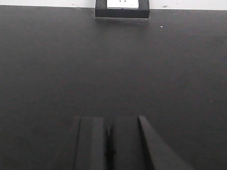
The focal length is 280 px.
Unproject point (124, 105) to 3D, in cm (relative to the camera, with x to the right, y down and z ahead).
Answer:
(1.6, 3.0, 40.7)

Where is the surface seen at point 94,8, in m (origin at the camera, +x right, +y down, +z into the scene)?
(-0.051, -0.209, 0.736)

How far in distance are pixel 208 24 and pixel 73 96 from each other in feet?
1.485

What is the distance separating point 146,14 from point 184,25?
0.105 meters

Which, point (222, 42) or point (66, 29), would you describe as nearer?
point (222, 42)

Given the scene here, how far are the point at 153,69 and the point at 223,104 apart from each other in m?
0.137

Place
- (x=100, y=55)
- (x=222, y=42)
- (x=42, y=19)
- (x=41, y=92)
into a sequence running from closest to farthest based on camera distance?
(x=41, y=92), (x=100, y=55), (x=222, y=42), (x=42, y=19)

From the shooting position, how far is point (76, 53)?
54.7 centimetres

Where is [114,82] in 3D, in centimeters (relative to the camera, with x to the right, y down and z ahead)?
(0.2, -0.4, 45.9)

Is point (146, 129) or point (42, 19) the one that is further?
point (42, 19)

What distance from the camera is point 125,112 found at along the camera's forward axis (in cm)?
39.4

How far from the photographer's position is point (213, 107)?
1.341 feet

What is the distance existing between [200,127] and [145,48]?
249 mm

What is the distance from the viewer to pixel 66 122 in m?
0.370

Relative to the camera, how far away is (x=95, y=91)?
0.435 metres

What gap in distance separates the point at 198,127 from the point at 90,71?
208mm

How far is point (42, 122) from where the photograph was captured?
37.0cm

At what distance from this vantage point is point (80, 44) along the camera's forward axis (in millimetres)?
587

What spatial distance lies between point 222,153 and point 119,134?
271mm

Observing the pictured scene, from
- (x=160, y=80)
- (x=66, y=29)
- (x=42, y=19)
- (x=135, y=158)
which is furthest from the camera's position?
(x=42, y=19)

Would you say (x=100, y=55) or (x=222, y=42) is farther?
(x=222, y=42)

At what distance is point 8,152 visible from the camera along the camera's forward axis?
0.324 meters

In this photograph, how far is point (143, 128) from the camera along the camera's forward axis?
0.105 metres
